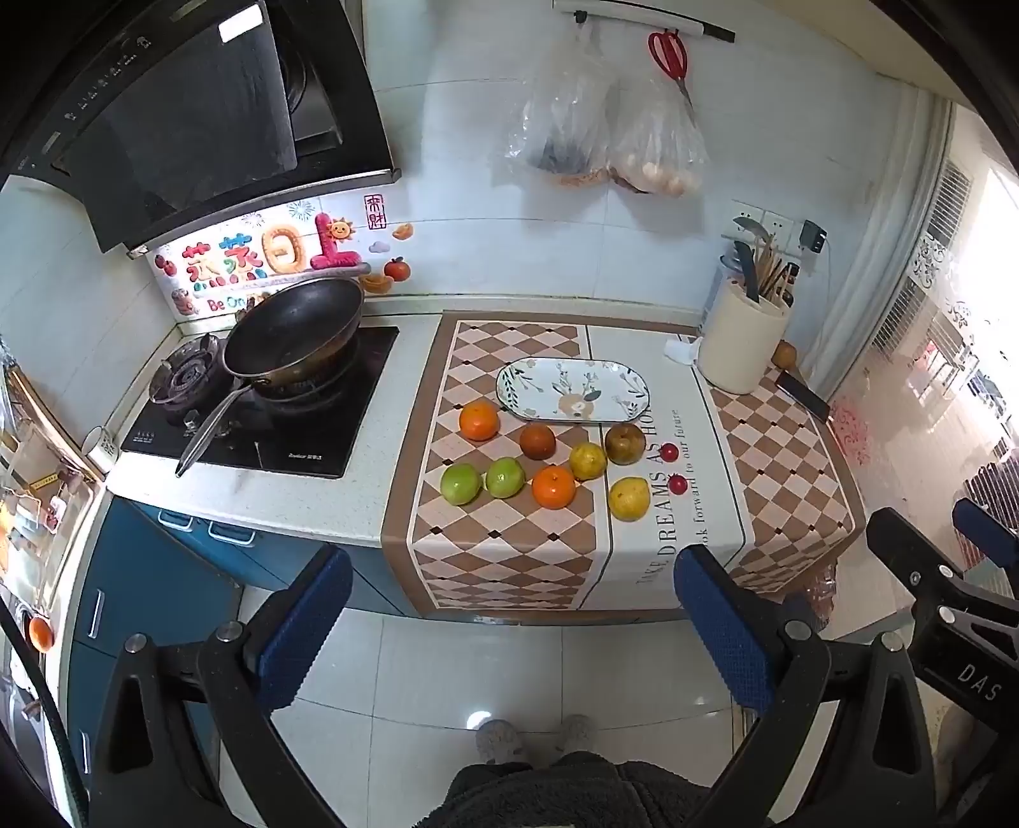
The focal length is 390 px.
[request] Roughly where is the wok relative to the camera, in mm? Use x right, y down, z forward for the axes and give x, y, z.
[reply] (-464, -206, 720)
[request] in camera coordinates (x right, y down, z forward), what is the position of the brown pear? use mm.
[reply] (172, 18, 581)
